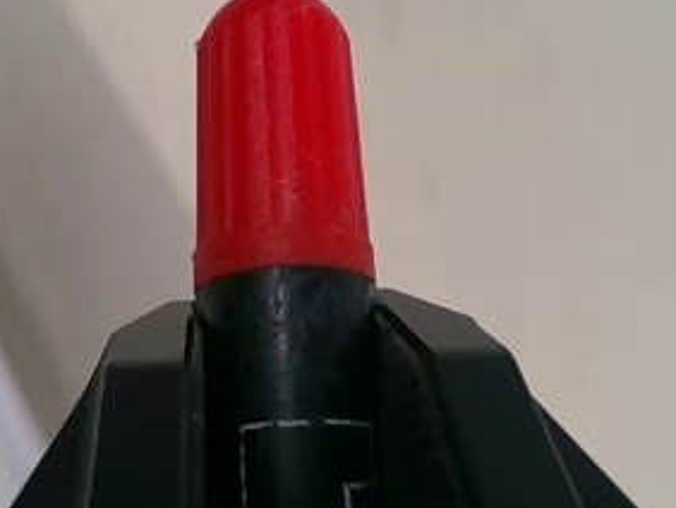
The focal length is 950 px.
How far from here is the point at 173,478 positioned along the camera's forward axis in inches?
2.51

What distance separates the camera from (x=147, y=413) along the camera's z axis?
0.069 meters

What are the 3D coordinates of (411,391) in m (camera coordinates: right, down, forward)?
(0.006, 0.011, 0.077)

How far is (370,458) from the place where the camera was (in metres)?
0.082

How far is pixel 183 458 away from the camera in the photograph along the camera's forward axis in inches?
2.57

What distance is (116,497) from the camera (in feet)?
0.206

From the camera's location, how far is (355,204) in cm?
9.6

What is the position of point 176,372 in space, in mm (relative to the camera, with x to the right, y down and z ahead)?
(-13, 9, 74)

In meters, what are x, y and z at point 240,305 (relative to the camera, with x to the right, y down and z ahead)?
(-0.009, 0.005, 0.086)

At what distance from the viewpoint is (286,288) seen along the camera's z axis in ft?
0.283

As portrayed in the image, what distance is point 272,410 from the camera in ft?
0.269

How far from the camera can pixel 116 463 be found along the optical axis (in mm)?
65
